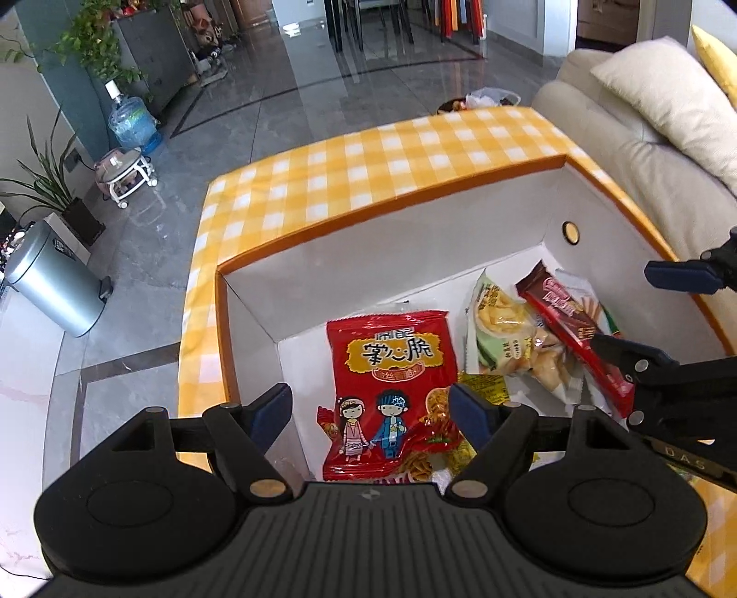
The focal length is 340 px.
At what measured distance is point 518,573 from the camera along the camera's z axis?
0.04 metres

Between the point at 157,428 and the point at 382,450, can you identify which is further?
the point at 382,450

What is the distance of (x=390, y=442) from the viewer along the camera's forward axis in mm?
182

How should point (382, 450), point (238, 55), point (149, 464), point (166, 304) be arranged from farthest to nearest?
point (238, 55), point (166, 304), point (382, 450), point (149, 464)

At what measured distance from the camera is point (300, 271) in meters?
0.25

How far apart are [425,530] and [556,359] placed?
0.658ft

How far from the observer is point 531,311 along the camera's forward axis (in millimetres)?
228

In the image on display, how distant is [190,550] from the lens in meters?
0.04

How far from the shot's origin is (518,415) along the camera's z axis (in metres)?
0.09

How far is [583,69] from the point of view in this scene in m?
0.53

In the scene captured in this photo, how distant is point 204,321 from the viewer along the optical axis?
340mm

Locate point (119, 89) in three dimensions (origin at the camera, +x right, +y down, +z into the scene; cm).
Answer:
(-161.7, -141.1, 141.5)

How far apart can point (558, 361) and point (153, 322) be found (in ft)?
3.43

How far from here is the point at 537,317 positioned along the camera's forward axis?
223 millimetres

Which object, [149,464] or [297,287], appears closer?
[149,464]

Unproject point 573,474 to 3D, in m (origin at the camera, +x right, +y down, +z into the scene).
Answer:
(0.043, 0.035, 0.058)

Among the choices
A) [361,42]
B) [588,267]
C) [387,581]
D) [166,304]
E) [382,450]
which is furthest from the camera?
[361,42]

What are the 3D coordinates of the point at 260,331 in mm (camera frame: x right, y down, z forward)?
(-91, 19, 273)

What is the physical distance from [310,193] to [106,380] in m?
0.91

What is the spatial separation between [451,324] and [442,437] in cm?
12.9

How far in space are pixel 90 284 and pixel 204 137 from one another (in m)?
1.10

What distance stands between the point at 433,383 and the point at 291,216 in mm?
293

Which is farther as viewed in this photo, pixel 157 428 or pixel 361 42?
pixel 361 42
